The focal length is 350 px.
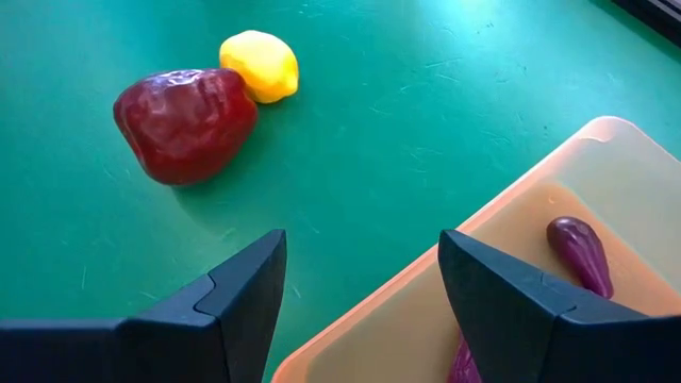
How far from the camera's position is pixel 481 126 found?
11.22 inches

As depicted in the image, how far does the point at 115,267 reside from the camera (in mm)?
236

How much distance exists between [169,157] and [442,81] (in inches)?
8.93

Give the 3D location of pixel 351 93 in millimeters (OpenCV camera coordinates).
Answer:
(9, -85, 295)

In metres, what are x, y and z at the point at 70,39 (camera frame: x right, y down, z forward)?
(-0.249, -0.141, 0.315)

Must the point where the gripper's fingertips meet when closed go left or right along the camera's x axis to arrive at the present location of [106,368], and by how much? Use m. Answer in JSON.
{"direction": "left", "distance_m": 0.035}

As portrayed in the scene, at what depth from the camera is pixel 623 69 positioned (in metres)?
0.310

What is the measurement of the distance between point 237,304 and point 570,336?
58mm

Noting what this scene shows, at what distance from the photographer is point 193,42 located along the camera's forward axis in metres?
0.315

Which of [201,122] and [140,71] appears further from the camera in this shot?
[140,71]

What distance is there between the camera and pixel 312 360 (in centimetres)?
21.5

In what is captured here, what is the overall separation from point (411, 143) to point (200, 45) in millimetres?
210

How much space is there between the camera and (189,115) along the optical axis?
0.715 feet

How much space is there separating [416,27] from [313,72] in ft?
0.365

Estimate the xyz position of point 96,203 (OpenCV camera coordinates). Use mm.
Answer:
(-181, 8, 254)

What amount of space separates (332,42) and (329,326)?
243 millimetres

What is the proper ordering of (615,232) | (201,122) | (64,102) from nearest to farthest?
(201,122) < (615,232) < (64,102)

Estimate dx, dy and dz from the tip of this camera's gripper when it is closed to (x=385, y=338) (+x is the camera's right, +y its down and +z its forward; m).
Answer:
(0.018, 0.075, 0.111)

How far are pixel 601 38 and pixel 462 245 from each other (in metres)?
0.354

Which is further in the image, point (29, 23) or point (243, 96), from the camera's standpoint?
point (29, 23)

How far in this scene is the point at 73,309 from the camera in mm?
225

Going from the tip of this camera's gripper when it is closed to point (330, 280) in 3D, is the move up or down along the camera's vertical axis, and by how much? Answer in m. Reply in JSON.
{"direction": "down", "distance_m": 0.041}

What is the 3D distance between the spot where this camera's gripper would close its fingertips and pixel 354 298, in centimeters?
13.3

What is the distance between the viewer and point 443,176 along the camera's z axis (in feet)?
0.875

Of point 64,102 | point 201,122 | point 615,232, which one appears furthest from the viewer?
point 64,102

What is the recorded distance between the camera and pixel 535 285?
0.069m
